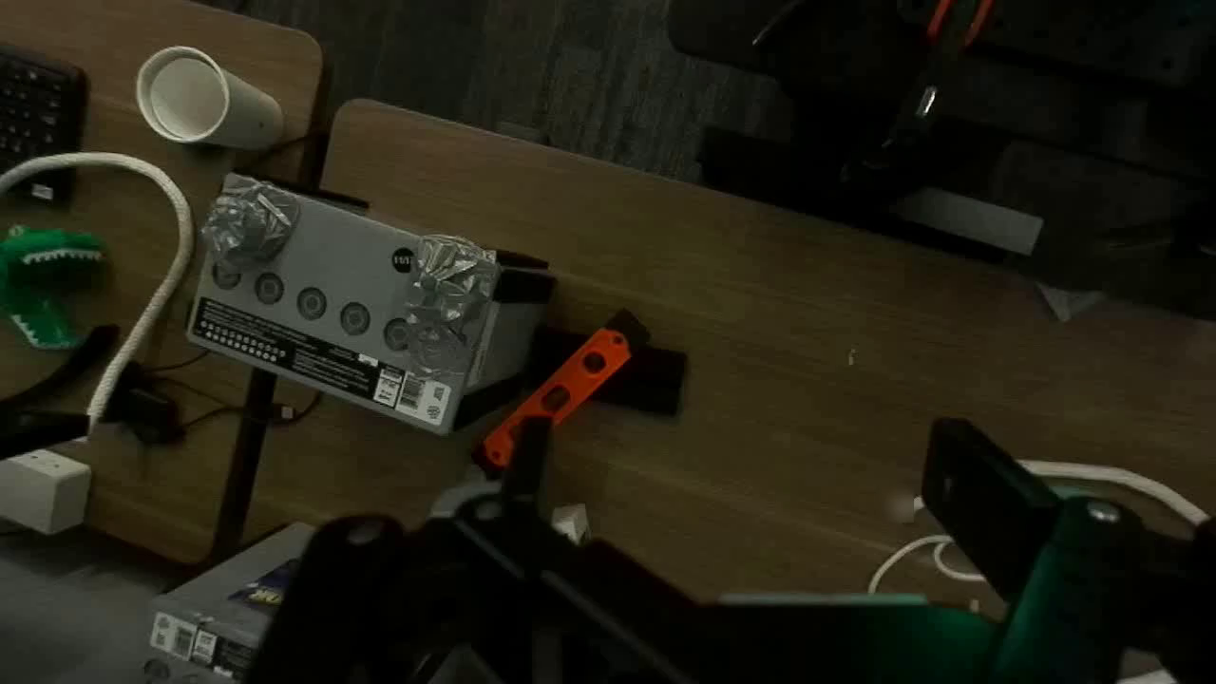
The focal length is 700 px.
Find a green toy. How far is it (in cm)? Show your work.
Location: (38, 245)
Edges: (45, 350), (54, 229)
Apparent size = √((54 − 45)² + (350 − 229)²) = 121 px
Real size ≈ 13.3 cm
Distance = focal length × real size ÷ apparent size = 700 × 13.3 ÷ 121 = 76.9 cm
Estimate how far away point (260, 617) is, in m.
0.61
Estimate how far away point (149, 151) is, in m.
0.77
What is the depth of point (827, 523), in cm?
69.8
